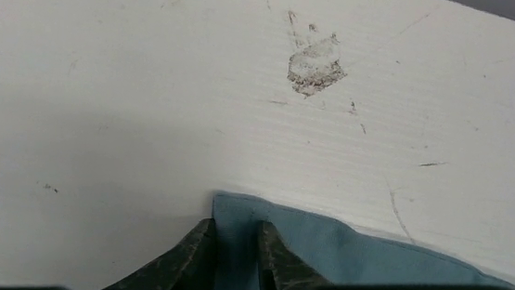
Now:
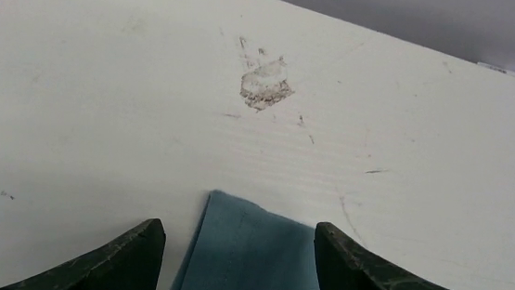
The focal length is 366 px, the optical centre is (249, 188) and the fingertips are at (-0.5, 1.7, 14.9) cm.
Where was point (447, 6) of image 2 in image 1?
out of view
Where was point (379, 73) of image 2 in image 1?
[444, 51]
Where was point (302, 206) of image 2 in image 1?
[349, 202]
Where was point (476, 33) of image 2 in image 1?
out of view
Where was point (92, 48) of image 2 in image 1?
[129, 28]
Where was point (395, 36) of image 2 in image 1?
[467, 5]
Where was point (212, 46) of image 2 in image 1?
[258, 23]
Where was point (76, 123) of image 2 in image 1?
[116, 113]
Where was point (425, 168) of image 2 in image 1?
[487, 160]
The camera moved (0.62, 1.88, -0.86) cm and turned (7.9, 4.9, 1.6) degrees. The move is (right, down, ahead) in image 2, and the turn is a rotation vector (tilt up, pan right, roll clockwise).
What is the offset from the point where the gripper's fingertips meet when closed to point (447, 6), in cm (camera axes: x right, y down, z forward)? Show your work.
Match in image 1: out of view, so can't triangulate
Estimated depth: about 18.9 cm
Right of the camera: about 10.4 cm
Down from the camera: about -9.6 cm
From the fingertips = (right, down, depth) - fingertips = (10.4, -9.6, 18.9) - (-0.5, 1.7, 14.9) = (10.9, -11.3, 4.0) cm
Between the fingers? no
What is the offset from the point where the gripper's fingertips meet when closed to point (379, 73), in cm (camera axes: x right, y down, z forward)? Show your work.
Match in image 1: (444, 51)
Lens distortion: small
Corrected for the turn = (444, 51) rotated by (-7.9, -4.9, -1.6) degrees = (396, 106)
Disparity in y = 106 - 73 = 33 px
Pixels from centre = 106 - 188 = -82 px
Depth = (focal length * move down - pixels from centre * move ahead) / disparity = (366 * 1.88 - (-82) * (-0.86)) / 33 = (688.08 - 70.52) / 33 = 617.56 / 33 = 18.7 cm
Right of the camera = (x - centre x) * depth / focal length = (379 - 249) * 18.7 / 366 = 6.6 cm
Down from the camera = (y - centre y) * depth / focal length = (73 - 188) * 18.7 / 366 = -5.9 cm
From the fingertips = (right, down, depth) - fingertips = (6.6, -5.9, 18.7) - (-0.5, 1.7, 14.9) = (7.1, -7.6, 3.8) cm
Between the fingers? no
